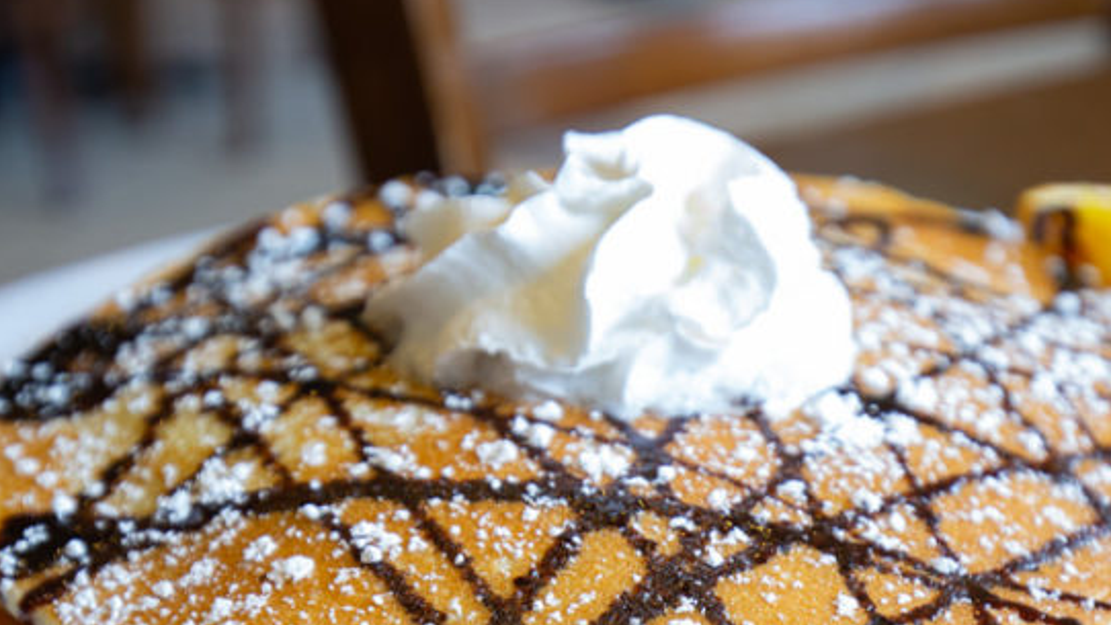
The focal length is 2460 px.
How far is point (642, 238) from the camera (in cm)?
34.5
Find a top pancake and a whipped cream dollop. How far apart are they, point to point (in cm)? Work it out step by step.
Top pancake: at (593, 517), depth ~ 31.6 cm
Whipped cream dollop: at (628, 279), depth ~ 34.0 cm
Offset across the image ~ 3.4 cm
Depth offset = 34.0 - 31.6 = 2.4 cm
Distance = sqrt(offset across the image**2 + depth offset**2) = sqrt(3.4**2 + 2.4**2) = 4.2 cm
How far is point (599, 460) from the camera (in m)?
0.325
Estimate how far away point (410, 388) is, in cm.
34.3
